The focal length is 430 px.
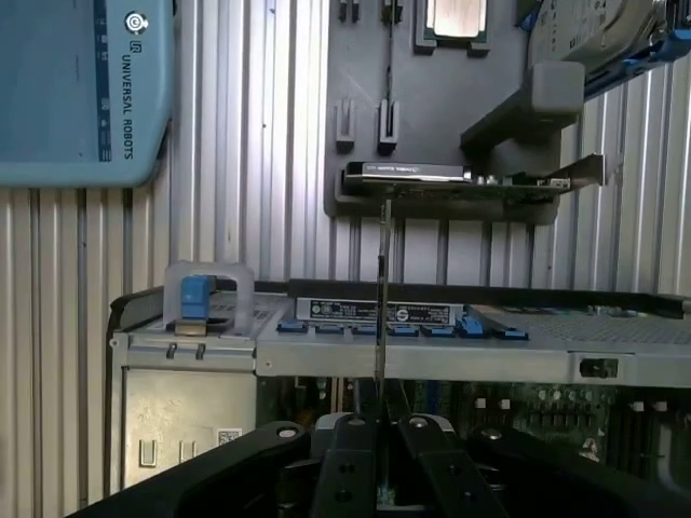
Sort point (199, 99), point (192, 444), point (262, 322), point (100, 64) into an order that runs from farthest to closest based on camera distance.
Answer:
point (199, 99) → point (100, 64) → point (262, 322) → point (192, 444)

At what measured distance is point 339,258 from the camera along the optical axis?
37.7cm

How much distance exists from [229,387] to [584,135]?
0.368 metres

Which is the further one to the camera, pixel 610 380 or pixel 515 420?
pixel 515 420

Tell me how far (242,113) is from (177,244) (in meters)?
0.127

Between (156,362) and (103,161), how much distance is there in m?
0.204

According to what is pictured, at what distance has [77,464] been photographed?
37.2cm

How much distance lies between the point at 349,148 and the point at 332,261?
99mm

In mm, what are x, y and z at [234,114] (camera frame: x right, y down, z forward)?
(-95, -130, 368)

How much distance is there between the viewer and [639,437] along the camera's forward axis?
371 millimetres

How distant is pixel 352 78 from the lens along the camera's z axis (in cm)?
36.2

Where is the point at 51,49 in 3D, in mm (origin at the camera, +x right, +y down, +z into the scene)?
(-228, -167, 327)

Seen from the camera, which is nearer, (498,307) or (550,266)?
(498,307)

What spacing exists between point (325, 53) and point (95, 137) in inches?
7.94

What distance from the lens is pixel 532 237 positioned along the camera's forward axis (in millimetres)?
382

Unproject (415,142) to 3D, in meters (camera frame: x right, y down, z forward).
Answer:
(0.061, -0.104, 0.366)

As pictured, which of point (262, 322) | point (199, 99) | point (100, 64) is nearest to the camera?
point (262, 322)

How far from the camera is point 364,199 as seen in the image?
336mm

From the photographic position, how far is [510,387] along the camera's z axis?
1.198 ft

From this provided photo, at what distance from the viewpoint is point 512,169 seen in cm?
37.1

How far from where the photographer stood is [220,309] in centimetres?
28.2

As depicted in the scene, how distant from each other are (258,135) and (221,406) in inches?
9.55
